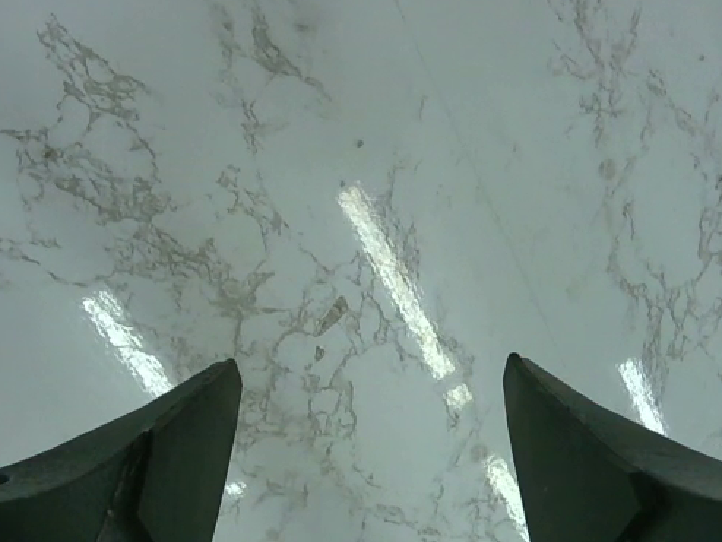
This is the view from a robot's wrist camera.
Prompt: Answer this for the image: pixel x=604, y=484 closer to the camera than pixel x=206, y=376? True or false?
Response: True

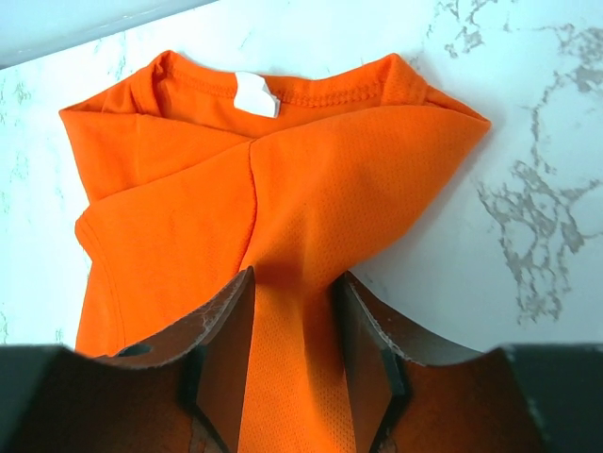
Prompt: Answer this for the image: pixel x=602, y=179 closer to the camera than pixel x=59, y=315? True or false?
Response: True

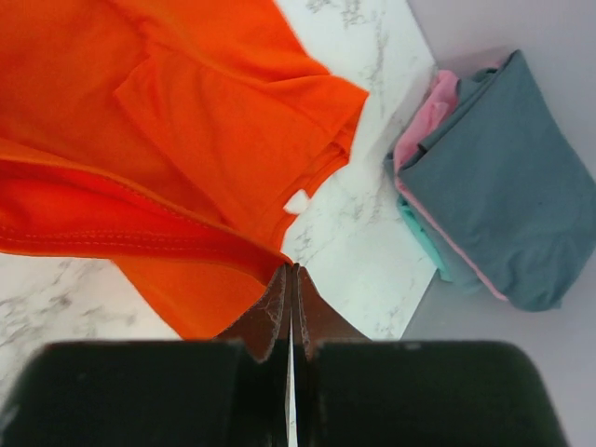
Prompt: Answer this for the image: pixel x=484, y=44 closer to the camera than pixel x=182, y=283? True or false?
Response: False

